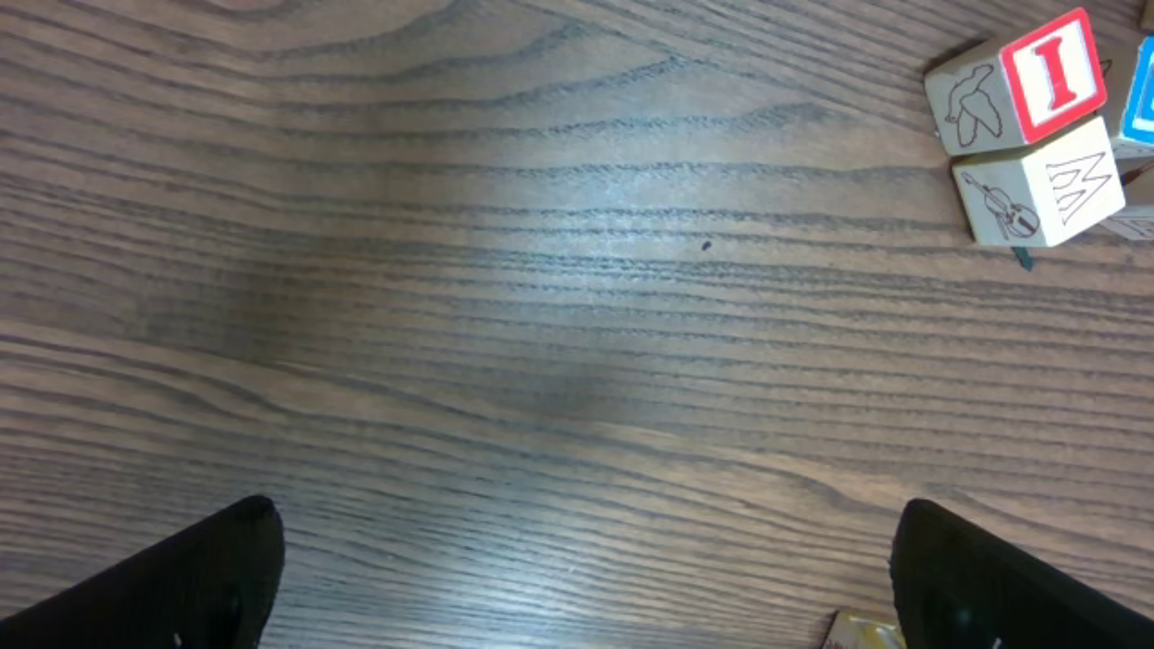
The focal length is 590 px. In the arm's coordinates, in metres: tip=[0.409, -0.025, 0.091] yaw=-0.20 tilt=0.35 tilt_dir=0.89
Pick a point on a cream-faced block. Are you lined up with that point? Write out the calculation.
Cream-faced block: pixel (1039, 190)
Spot straight below the gripper: (526, 385)
Offset right in the picture ≈ 0.154 m
Offset up in the picture ≈ 0.064 m
Picture right, in the arm's axes = (cos(yaw), sin(yaw)) = (cos(-0.20), sin(-0.20)) = (0.980, -0.199)
Picture up, in the arm's axes = (-sin(yaw), cos(yaw)) = (0.199, 0.980)
Move = offset right · picture right + offset up · picture up = 0.154 · (0.980, -0.199) + 0.064 · (0.199, 0.980) = (0.164, 0.032) m
Target = tip + move = (0.409, -0.025) + (0.164, 0.032) = (0.573, 0.007) m
Length of the move = √(0.164² + 0.032²) = 0.167 m
Lined up (within 0.02 m)? 0.167 ≥ 0.02, so no
